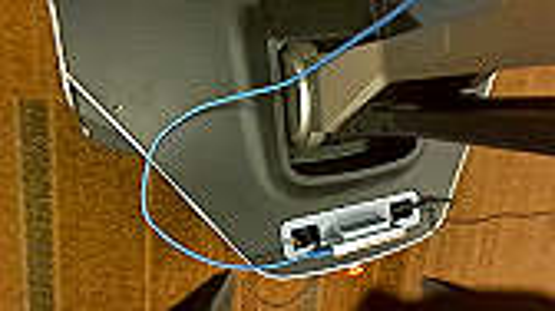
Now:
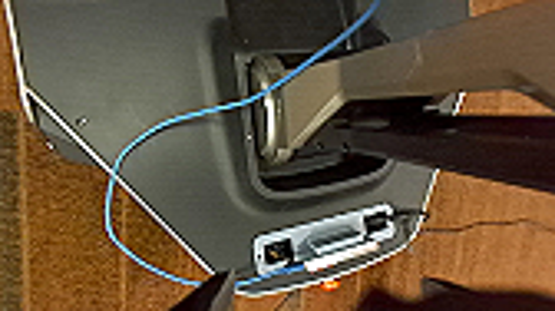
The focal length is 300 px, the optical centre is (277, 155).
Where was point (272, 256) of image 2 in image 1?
[297, 241]
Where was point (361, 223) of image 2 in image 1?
[388, 210]
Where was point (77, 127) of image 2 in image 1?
[115, 113]
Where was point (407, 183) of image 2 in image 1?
[433, 171]
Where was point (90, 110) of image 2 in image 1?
[127, 97]
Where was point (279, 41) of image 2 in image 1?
[307, 27]
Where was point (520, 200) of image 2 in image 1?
[542, 193]
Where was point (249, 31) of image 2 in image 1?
[280, 16]
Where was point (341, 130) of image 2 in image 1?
[380, 113]
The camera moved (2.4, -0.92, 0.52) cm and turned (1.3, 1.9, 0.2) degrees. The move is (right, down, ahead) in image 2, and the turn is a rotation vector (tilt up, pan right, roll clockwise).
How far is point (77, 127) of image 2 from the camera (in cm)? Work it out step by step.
Match in image 1: (115, 113)
Lens distortion: small
Corrected for the turn = (115, 113) rotated by (-1.3, -1.9, -0.2) degrees = (102, 120)
Parallax in x = 102 - 77 = 25 px
Pixels from centre = 102 - 277 = -175 px
Depth = (focal length * move right - pixels from centre * move ahead) / parallax = (300 * 2.4 - (-175) * 0.52) / 25 = (720 - (-91)) / 25 = 811 / 25 = 32.4 cm
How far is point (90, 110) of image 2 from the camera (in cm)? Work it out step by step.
Match in image 1: (127, 97)
Lens distortion: small
Corrected for the turn = (127, 97) rotated by (-1.3, -1.9, -0.2) degrees = (115, 104)
Parallax in x = 115 - 90 = 25 px
Pixels from centre = 115 - 277 = -162 px
Depth = (focal length * move right - pixels from centre * move ahead) / parallax = (300 * 2.4 - (-162) * 0.52) / 25 = (720 - (-84.24)) / 25 = 804.24 / 25 = 32.2 cm
